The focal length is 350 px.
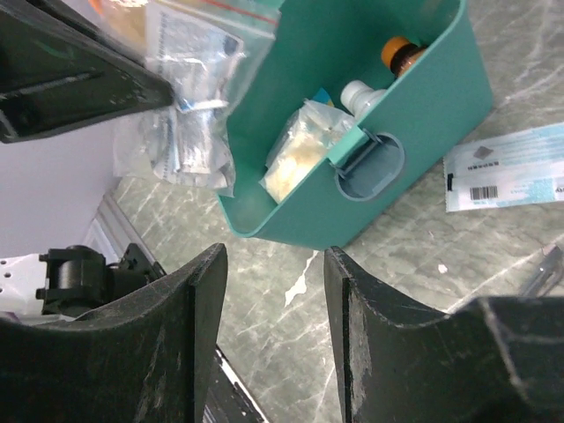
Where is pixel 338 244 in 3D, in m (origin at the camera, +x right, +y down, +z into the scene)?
(0.048, 0.034, 0.331)

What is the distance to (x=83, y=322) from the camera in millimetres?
68

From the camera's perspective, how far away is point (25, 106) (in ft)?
0.569

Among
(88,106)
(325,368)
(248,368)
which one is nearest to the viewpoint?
(88,106)

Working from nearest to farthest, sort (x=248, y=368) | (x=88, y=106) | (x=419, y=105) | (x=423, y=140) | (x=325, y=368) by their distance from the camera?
(x=88, y=106) → (x=419, y=105) → (x=423, y=140) → (x=325, y=368) → (x=248, y=368)

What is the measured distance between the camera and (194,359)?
3.86 inches

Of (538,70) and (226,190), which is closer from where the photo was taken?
(226,190)

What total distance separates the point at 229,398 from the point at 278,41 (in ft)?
1.255

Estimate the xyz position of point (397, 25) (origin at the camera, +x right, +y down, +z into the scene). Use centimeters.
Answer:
(10.4, -17.6, 32.8)

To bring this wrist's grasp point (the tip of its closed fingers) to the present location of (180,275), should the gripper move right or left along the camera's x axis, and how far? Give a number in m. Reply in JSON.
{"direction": "left", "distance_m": 0.031}

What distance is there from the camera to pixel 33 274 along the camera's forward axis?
40.8 cm

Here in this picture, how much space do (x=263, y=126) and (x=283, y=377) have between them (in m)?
0.267

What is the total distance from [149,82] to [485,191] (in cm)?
25.2

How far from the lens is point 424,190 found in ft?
1.006

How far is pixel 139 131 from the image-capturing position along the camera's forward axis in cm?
20.9

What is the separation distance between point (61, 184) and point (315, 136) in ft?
1.946

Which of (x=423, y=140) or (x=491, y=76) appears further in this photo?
(x=491, y=76)

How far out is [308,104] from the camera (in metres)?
0.309

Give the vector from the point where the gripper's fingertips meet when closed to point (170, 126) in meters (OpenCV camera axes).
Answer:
(-0.066, -0.065, 0.052)

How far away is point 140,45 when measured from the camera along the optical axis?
0.180 metres

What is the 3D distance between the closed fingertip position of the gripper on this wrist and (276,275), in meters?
0.249

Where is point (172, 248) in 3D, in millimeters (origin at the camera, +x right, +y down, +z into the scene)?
(-180, 62, 534)

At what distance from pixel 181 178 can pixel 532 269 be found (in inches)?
9.86

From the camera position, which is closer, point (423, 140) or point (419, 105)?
point (419, 105)

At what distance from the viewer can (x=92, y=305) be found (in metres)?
0.440

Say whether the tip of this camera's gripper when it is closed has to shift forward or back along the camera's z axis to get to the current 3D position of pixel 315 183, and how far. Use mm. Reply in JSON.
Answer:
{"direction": "forward", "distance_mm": 88}
